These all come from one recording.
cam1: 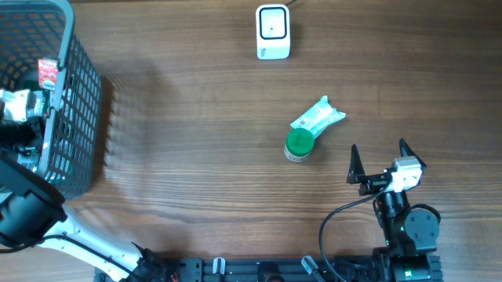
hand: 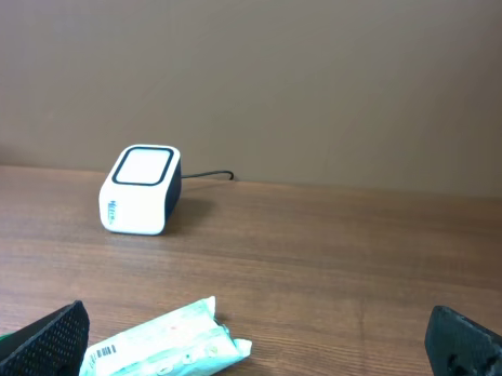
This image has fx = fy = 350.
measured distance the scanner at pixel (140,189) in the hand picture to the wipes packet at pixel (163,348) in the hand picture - 24 centimeters
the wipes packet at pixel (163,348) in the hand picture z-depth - 27 centimeters
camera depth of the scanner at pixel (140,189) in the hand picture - 45 centimeters
